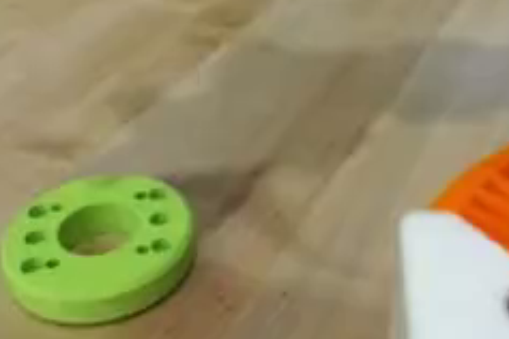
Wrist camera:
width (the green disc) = 3 in
